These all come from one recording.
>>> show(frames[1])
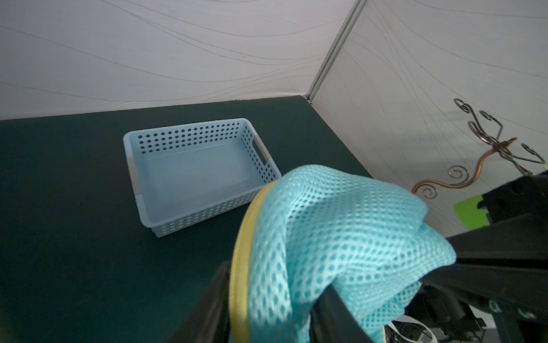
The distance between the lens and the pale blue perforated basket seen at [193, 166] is 480 mm.
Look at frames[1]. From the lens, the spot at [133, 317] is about 303 mm away.
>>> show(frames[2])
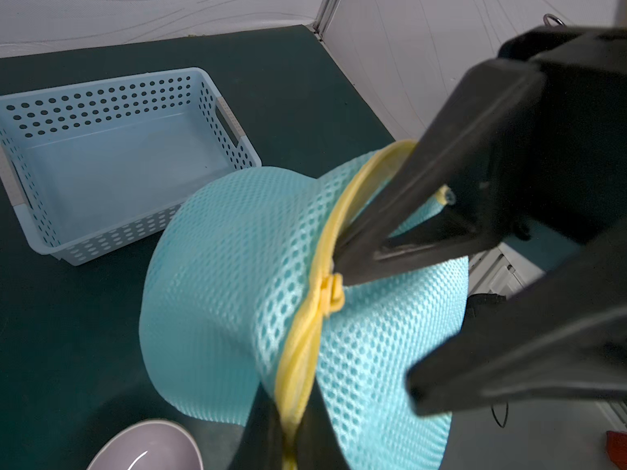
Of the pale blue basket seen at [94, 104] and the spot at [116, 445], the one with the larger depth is the pale blue basket seen at [94, 104].
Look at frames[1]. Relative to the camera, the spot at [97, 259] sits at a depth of 319 mm.
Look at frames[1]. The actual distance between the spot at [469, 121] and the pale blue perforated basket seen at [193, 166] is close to 737 mm.
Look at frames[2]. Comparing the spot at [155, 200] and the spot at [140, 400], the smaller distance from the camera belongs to the spot at [140, 400].
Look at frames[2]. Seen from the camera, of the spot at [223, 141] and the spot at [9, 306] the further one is the spot at [223, 141].
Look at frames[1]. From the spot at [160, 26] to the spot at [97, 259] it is 510 mm.
